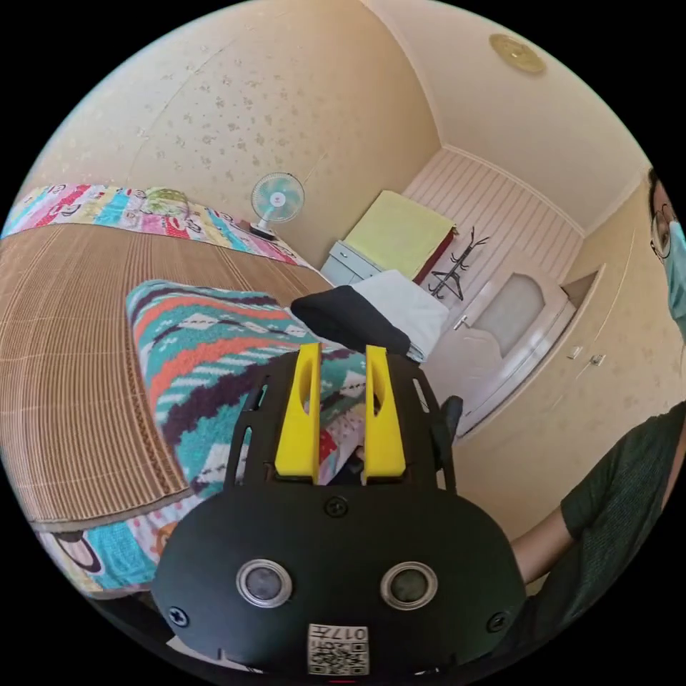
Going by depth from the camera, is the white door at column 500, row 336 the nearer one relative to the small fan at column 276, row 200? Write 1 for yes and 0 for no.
0
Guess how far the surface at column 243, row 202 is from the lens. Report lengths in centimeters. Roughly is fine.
129 cm or so.
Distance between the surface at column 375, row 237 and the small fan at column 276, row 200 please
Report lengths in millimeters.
roughly 1286 mm
